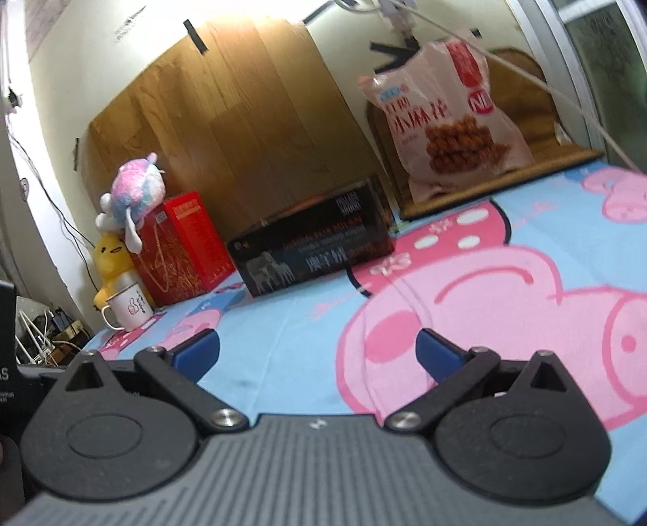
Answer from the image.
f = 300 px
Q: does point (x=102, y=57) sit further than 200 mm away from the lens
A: Yes
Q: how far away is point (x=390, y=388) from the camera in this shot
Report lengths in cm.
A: 16.1
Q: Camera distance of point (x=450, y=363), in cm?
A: 9.2
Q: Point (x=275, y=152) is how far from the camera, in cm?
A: 54.9
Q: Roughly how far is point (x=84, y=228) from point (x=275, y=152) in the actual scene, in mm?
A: 714
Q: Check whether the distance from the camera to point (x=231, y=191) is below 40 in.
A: Yes
